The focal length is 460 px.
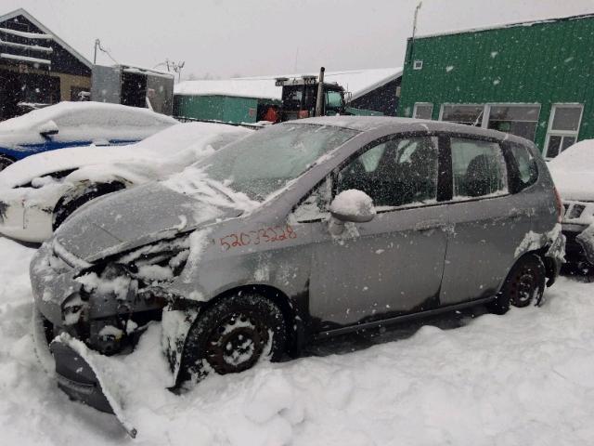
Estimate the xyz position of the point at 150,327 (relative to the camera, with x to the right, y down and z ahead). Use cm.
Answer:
(-86, 61, 271)

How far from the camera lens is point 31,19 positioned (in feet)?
72.0

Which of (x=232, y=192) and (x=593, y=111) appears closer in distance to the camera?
(x=232, y=192)

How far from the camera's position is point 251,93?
1304 inches

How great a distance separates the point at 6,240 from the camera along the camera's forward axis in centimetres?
511

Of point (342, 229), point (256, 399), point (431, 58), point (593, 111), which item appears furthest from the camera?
point (431, 58)

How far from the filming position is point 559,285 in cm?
506

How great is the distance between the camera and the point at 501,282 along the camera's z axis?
156 inches

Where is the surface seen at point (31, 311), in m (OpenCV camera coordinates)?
(-1.93, 0.64, 3.35)

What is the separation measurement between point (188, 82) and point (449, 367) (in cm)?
4616

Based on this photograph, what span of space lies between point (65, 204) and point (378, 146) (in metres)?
3.54

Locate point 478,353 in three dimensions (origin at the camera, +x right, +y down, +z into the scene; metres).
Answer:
(1.31, 0.94, 3.34)

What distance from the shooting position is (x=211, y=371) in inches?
107

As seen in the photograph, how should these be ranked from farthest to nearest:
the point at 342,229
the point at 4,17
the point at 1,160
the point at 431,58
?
the point at 4,17 → the point at 431,58 → the point at 1,160 → the point at 342,229

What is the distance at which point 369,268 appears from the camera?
3162mm

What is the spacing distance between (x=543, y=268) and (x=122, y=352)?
3.68 metres

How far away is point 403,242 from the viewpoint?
3.28 meters

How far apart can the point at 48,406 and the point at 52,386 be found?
7.1 inches

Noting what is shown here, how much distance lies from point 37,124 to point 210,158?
5.47 meters

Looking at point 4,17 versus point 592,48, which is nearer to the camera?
point 592,48

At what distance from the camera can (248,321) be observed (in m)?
2.78

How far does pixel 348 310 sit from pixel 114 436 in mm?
1578
